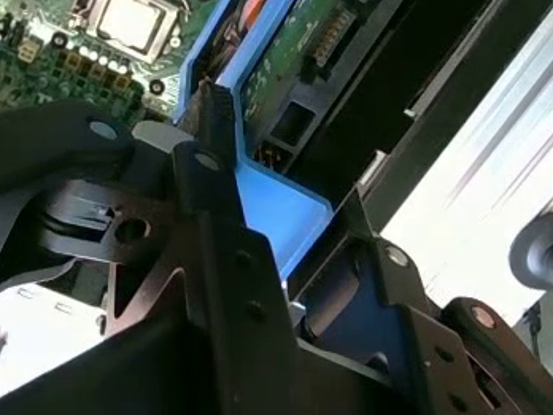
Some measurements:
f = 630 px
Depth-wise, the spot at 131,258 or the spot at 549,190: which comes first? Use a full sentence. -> Of the spot at 131,258 and the spot at 549,190, the shallower in depth is the spot at 131,258.
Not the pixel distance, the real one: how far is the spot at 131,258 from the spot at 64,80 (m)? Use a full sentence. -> In the real scene, the spot at 131,258 and the spot at 64,80 are separated by 0.366 m, point to point.
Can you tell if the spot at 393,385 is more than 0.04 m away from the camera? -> Yes
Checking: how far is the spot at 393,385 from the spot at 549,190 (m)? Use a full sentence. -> The estimated distance from the spot at 549,190 to the spot at 393,385 is 0.488 m.
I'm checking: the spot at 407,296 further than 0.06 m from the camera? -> Yes
